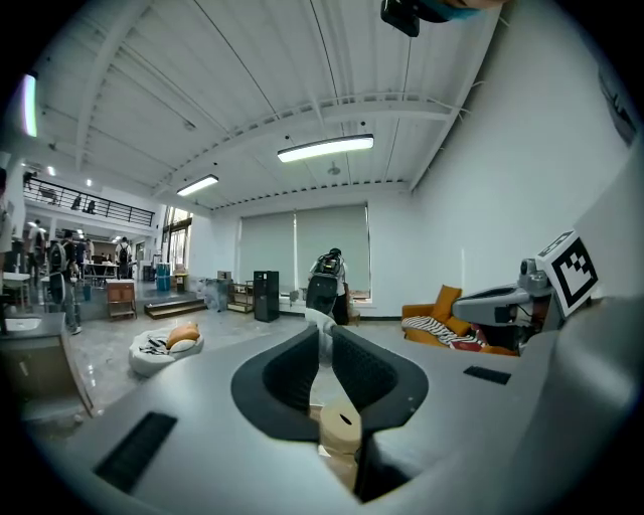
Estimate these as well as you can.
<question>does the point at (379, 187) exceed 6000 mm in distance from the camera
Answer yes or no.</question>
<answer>No</answer>
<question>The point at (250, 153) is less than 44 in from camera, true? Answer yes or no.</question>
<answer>No</answer>
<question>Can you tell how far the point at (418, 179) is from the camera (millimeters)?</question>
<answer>It's 2618 mm away.</answer>
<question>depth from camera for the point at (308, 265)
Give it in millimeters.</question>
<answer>I'd estimate 3716 mm.</answer>
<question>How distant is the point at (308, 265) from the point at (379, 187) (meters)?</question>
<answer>They're about 2.49 m apart.</answer>
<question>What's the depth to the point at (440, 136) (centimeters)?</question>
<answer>Maybe 148 cm.</answer>
